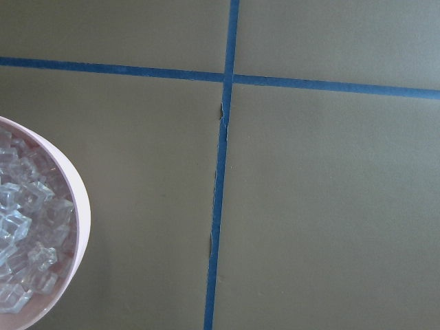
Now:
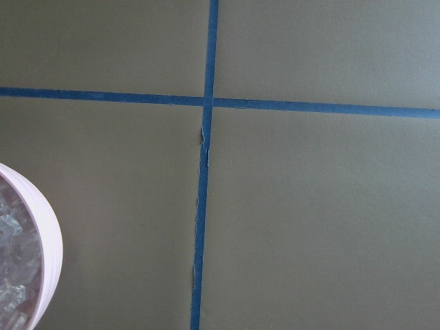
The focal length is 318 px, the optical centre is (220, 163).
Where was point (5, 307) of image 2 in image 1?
[38, 267]
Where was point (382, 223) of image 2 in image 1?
[391, 199]
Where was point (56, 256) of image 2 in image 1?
[86, 221]
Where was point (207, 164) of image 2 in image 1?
[226, 139]
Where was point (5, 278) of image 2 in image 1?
[37, 241]
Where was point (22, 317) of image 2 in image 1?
[52, 278]
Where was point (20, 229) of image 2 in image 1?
[51, 195]
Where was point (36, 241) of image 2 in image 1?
[67, 207]
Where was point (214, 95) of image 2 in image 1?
[235, 72]
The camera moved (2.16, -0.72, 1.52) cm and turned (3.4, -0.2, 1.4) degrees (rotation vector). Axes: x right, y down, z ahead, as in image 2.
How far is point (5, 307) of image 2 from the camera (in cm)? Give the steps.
Same point in image 1: (38, 267)
Lens distortion: small
Corrected for the turn = (38, 267) rotated by (-3.4, 0.2, -1.4) degrees = (38, 293)
Disparity in x = 38 − 5 = 33 px
Pixels from centre = 38 − 220 = -182 px
Depth = (focal length × move right − pixels from centre × move ahead) / disparity = (318 × 2.16 − (-182) × 1.52) / 33 = (686.88 − (-276.64)) / 33 = 963.52 / 33 = 29.2 cm
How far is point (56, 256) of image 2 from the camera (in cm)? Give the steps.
Same point in image 1: (86, 221)
Lens distortion: small
Corrected for the turn = (86, 221) rotated by (-3.4, 0.2, -1.4) degrees = (87, 244)
Disparity in x = 87 − 56 = 31 px
Pixels from centre = 87 − 220 = -133 px
Depth = (focal length × move right − pixels from centre × move ahead) / disparity = (318 × 2.16 − (-133) × 1.52) / 31 = (686.88 − (-202.16)) / 31 = 889.04 / 31 = 28.7 cm
